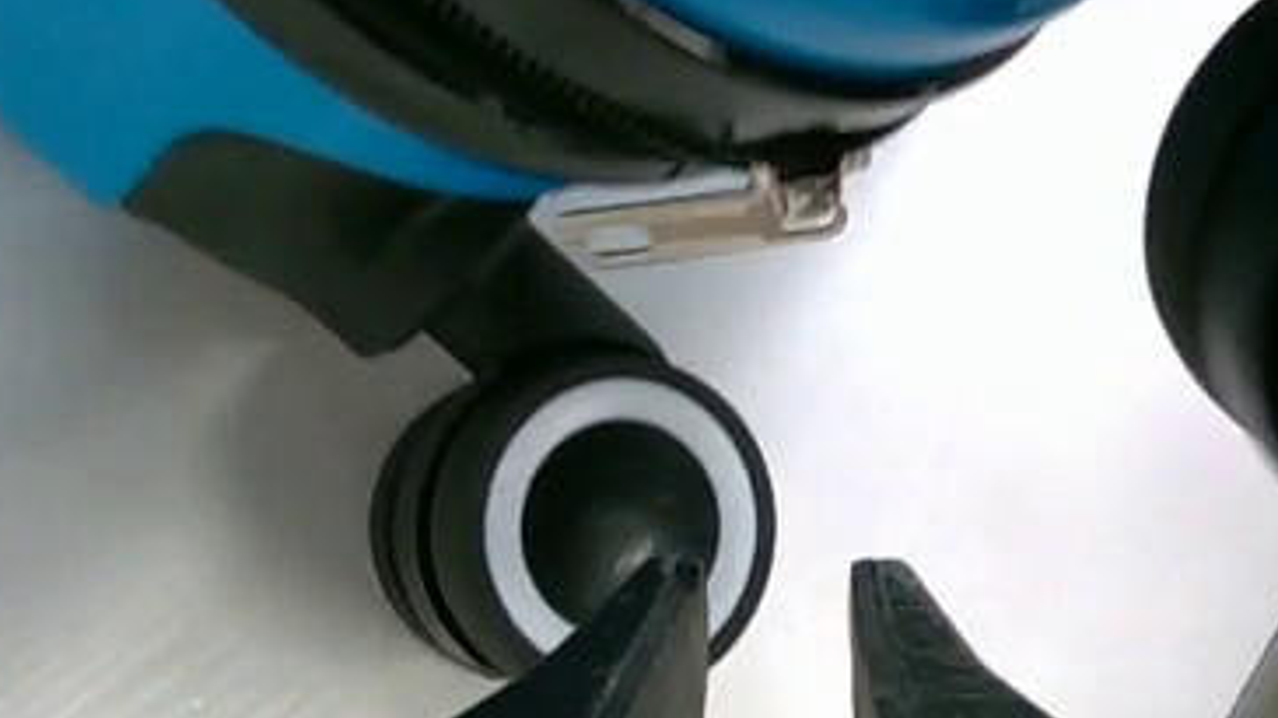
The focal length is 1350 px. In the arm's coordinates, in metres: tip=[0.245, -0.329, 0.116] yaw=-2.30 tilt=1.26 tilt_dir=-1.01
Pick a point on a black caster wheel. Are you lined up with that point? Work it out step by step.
Black caster wheel: at (523, 499)
Going straight down, the gripper lands at: (431, 629)
Gap right in the picture ≈ 0.008 m
Gap up in the picture ≈ 0.019 m
Picture right, in the arm's axes = (cos(yaw), sin(yaw)) = (cos(-2.30), sin(-2.30)) = (-0.666, -0.746)
Picture up, in the arm's axes = (-sin(yaw), cos(yaw)) = (0.746, -0.666)
Move = gap right × picture right + gap up × picture up = 0.008 × (-0.666, -0.746) + 0.019 × (0.746, -0.666) = (0.009, -0.019) m
Target = tip + move = (0.245, -0.329) + (0.009, -0.019) = (0.254, -0.348) m
Length of the move = √(0.009² + (-0.019)²) = 0.021 m
Lined up (within 0.02 m)? 0.021 ≥ 0.02, so no
